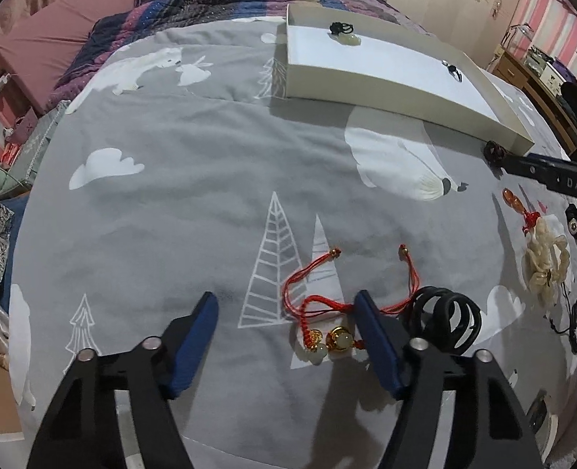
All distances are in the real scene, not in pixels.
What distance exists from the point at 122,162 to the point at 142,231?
2.64 inches

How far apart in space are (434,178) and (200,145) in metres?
0.180

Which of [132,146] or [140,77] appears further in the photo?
[140,77]

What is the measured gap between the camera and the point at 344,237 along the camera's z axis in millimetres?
141

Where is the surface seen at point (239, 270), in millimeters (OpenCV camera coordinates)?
(-26, 19, 128)

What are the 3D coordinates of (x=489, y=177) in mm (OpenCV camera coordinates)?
(203, -58, 180)

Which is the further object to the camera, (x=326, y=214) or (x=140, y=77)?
(x=140, y=77)

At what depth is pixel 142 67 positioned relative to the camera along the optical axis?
21.0 centimetres

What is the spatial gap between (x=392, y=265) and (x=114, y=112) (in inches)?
10.73

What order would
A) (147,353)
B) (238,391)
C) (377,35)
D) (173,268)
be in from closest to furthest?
(147,353) < (238,391) < (173,268) < (377,35)

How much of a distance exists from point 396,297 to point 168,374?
12.1 centimetres

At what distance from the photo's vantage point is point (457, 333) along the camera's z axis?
0.097 metres

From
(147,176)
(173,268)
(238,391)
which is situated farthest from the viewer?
(147,176)

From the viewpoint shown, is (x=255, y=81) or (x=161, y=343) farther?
(x=255, y=81)

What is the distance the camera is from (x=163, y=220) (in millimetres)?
134

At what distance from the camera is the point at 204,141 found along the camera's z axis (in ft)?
0.528

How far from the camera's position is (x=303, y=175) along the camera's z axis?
0.155m

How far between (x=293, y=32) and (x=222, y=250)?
317 millimetres

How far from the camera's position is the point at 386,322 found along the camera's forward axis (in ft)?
0.284

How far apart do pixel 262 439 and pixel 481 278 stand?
0.582 feet

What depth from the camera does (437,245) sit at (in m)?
0.145

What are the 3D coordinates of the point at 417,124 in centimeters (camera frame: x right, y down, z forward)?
(12.2, -10.4, 19.2)

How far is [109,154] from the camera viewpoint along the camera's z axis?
0.495 feet
